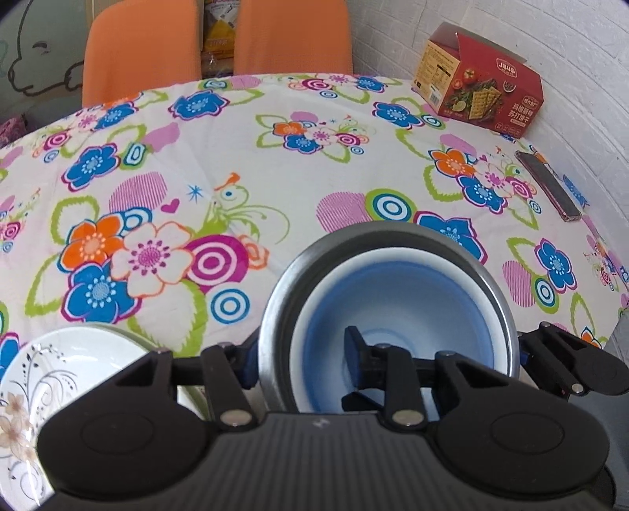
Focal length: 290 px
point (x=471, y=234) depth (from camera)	28.3 cm
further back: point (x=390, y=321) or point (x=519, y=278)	point (x=519, y=278)
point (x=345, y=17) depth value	69.7 cm
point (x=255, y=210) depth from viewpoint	24.7 cm
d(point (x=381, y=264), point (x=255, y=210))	14.3 cm
